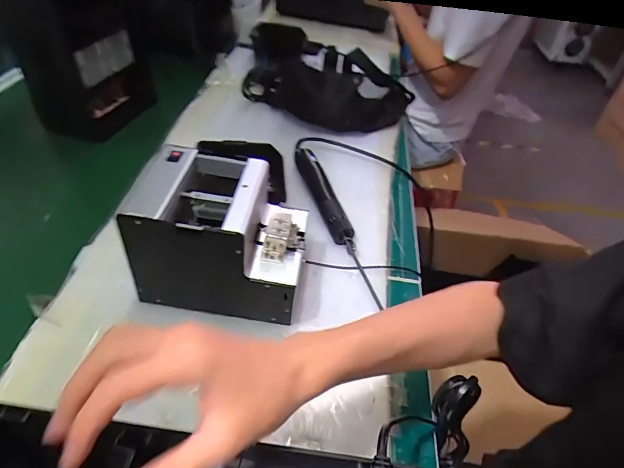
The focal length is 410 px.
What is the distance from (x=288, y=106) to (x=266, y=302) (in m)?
0.544

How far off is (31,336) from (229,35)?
2.943 feet

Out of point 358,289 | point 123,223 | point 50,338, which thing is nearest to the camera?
point 123,223

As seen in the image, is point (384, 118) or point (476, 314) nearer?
point (476, 314)

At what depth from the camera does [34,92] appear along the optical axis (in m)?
0.708

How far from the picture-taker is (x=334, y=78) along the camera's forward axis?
773 mm

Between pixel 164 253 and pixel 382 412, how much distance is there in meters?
0.276

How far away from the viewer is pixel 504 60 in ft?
3.584

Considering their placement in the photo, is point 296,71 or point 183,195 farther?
point 296,71

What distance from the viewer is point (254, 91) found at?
86.4 cm

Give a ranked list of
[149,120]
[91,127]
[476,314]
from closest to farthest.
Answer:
[476,314] → [91,127] → [149,120]

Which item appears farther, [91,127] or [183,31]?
[183,31]

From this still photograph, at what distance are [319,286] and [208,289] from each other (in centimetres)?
14.4

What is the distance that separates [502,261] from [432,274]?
200 millimetres

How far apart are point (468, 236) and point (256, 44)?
74.5 cm

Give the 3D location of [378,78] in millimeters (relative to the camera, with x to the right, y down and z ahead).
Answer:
(129, -305, 791)

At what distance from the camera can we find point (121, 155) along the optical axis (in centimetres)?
82.7

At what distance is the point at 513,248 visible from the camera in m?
1.134

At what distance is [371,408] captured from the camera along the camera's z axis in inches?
16.29

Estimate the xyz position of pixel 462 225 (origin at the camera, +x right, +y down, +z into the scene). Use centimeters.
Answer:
(48.0, -2.8, 129.0)

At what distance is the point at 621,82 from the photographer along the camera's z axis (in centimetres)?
220.7

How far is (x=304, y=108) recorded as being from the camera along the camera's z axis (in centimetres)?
83.6

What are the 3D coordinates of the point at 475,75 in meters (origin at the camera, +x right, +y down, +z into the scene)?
(0.429, -0.415, 1.063)
